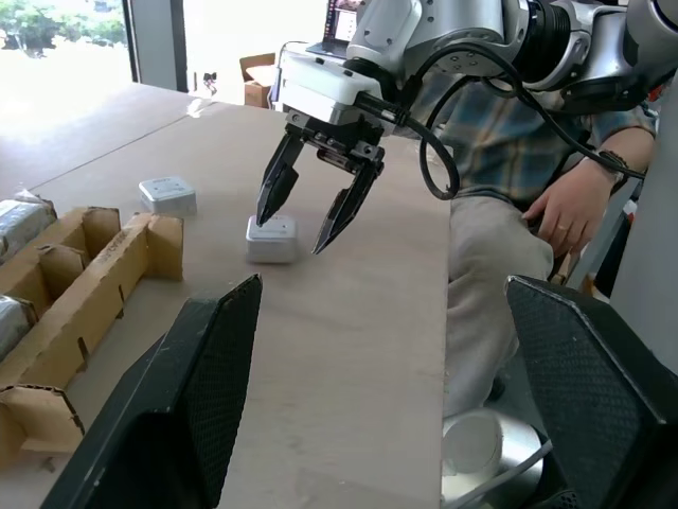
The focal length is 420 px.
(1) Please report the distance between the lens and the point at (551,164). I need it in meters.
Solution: 0.906 m.
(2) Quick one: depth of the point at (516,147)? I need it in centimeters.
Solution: 90.5 cm.
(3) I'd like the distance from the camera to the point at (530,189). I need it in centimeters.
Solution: 91.6 cm.
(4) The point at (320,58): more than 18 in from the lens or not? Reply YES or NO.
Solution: NO.
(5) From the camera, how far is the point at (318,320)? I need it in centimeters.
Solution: 28.6 cm.
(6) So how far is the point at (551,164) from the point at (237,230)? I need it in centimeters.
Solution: 78.4 cm.
